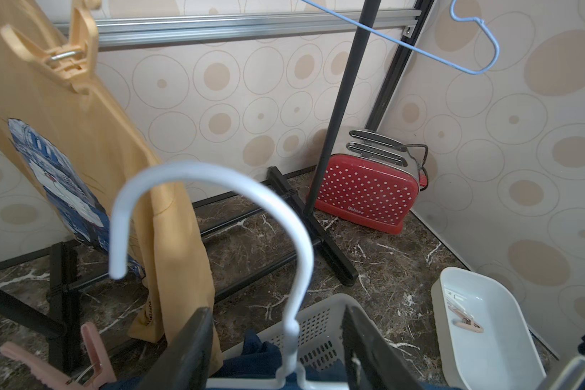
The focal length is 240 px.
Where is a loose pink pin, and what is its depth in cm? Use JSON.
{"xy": [468, 323], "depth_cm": 53.8}
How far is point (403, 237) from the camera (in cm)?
68.5
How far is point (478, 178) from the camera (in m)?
0.63
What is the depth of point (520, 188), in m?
0.56
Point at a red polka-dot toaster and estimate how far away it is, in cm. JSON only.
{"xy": [363, 193], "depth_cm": 62.1}
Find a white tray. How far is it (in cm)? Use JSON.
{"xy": [493, 360], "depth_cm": 49.9}
